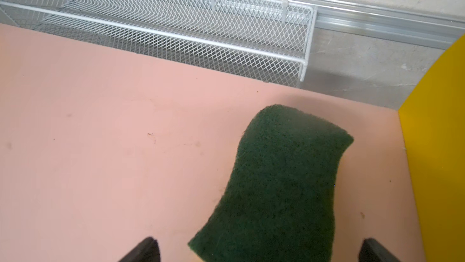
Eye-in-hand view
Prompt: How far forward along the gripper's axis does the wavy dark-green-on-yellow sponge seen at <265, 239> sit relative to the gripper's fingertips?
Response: 0.012 meters

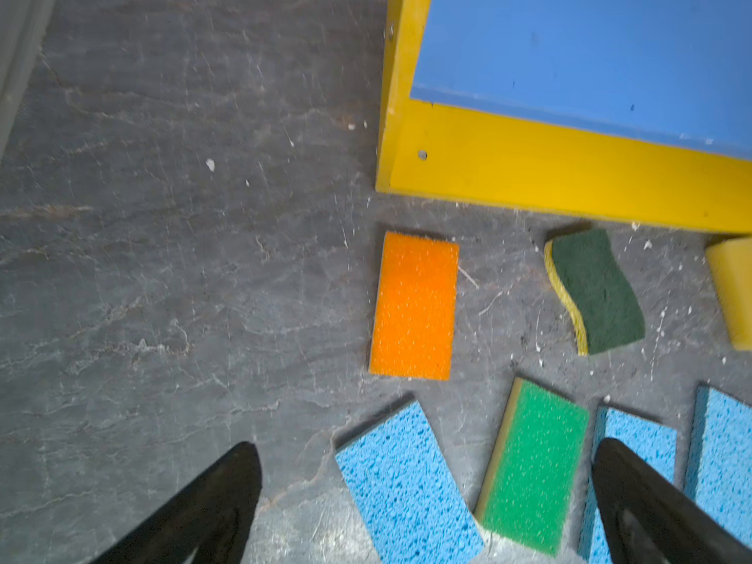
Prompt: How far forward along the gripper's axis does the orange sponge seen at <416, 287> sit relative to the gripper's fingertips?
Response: 0.199 meters

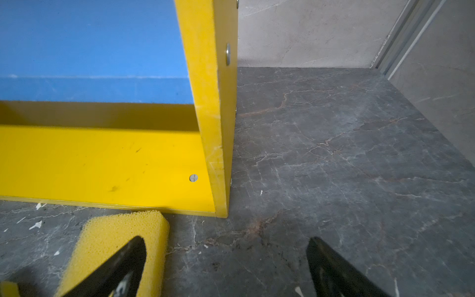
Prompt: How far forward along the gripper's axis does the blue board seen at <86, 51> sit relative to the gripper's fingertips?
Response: 0.036 meters

